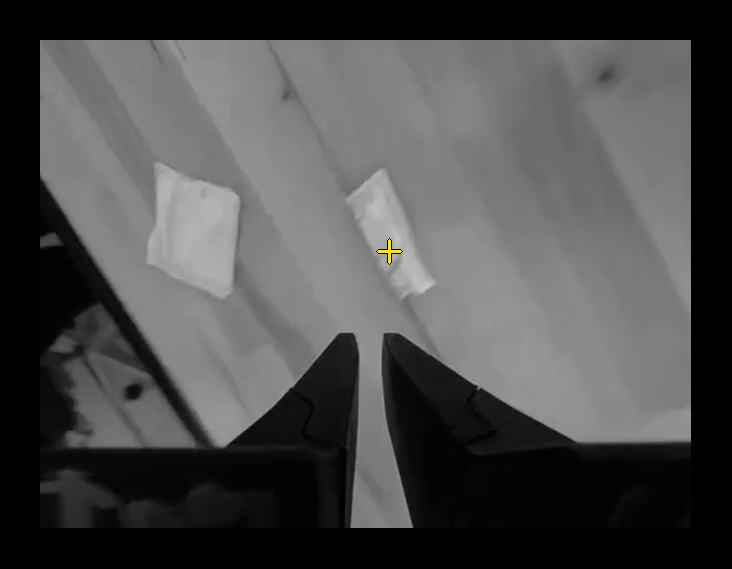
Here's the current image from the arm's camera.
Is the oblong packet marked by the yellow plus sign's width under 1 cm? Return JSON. {"result": false}
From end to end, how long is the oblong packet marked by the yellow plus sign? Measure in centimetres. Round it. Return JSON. {"result_cm": 5}
